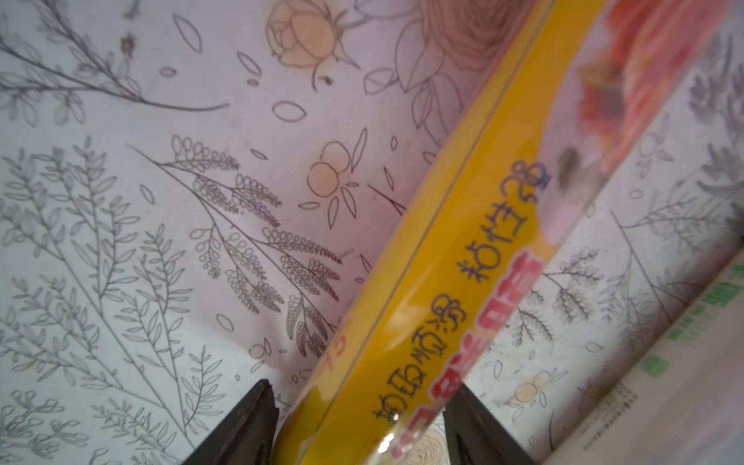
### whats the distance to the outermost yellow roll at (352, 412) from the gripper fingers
Approximately 0.025 m.

